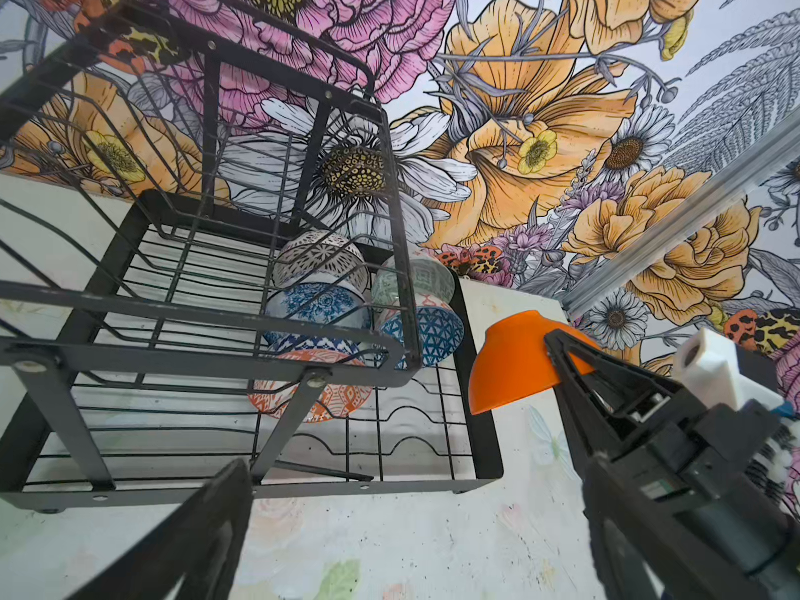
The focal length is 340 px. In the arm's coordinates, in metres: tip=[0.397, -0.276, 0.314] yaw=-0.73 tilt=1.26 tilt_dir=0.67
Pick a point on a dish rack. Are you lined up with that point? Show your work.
Dish rack: at (135, 416)
Where the gripper would land if lowered vertically: (254, 581)
Gap right in the picture ~ -0.135 m
Gap up in the picture ~ 0.106 m
Picture right, in the arm's axes = (cos(yaw), sin(yaw)) = (cos(-0.73), sin(-0.73)) = (0.745, -0.667)
Picture up, in the arm's axes = (-sin(yaw), cos(yaw)) = (0.667, 0.745)
Move = gap right * picture right + gap up * picture up = -0.135 * (0.745, -0.667) + 0.106 * (0.667, 0.745) = (-0.030, 0.169) m
Target = tip + move = (0.397, -0.276) + (-0.030, 0.169) = (0.367, -0.107) m
Distance to move = sqrt((-0.030)**2 + 0.169**2) = 0.172 m
Lined up (within 0.02 m)? 0.172 >= 0.02, so no
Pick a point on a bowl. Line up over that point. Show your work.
Bowl: at (342, 397)
Where the gripper would land if lowered vertically: (254, 581)
Gap right in the picture ~ 0.043 m
Gap up in the picture ~ 0.147 m
Picture right, in the arm's axes = (cos(yaw), sin(yaw)) = (cos(-0.73), sin(-0.73)) = (0.745, -0.667)
Picture up, in the arm's axes = (-sin(yaw), cos(yaw)) = (0.667, 0.745)
Move = gap right * picture right + gap up * picture up = 0.043 * (0.745, -0.667) + 0.147 * (0.667, 0.745) = (0.130, 0.081) m
Target = tip + move = (0.397, -0.276) + (0.130, 0.081) = (0.527, -0.195) m
Distance to move = sqrt(0.130**2 + 0.081**2) = 0.153 m
Lined up already (within 0.02 m)? 0.153 >= 0.02, so no
